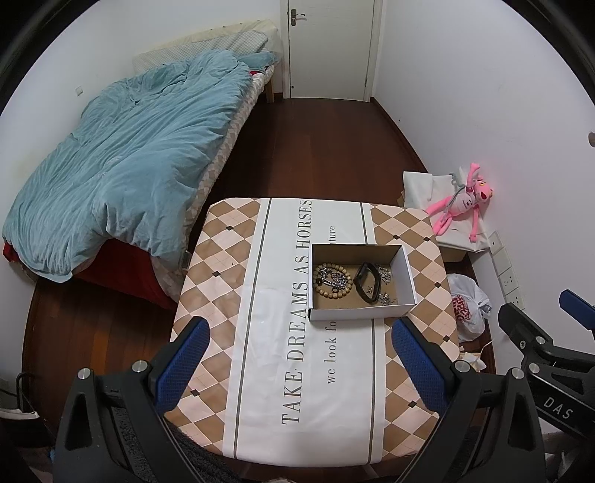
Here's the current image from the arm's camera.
What's the camera's distance to point (296, 150)? Roughly is fine. Reply in plain English.
=> Maybe 144 centimetres.
What is the distance between the camera and point (295, 121)? Roughly is fine. Reply in plain English.
=> Around 170 centimetres.
Quick one: point (325, 422) nearer the lens than point (109, 205)? (yes/no)
=> yes
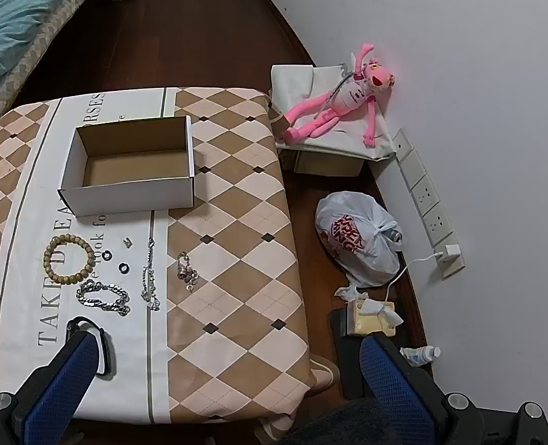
What's the camera's distance to point (186, 174)? Roughly is fine. Reply in plain English.
=> Maybe 46 centimetres.
What is the distance between the camera and point (165, 253)? Roughly is fine. Reply in plain English.
=> Around 39 centimetres.
Quick one: point (373, 136) nearer the lens than point (141, 209)? (yes/no)
=> no
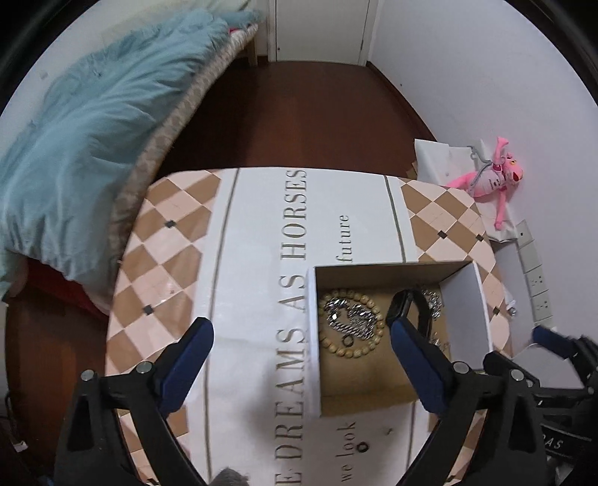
What's the camera's distance to point (212, 236)? Roughly is fine. Reply in plain English.
=> Maybe 27 centimetres.
What is the distance between the camera and point (250, 109)? Roughly is fine. Reply in plain English.
=> Around 114 centimetres.
Quick one: point (181, 123) nearer the lens than point (380, 368)? (yes/no)
=> no
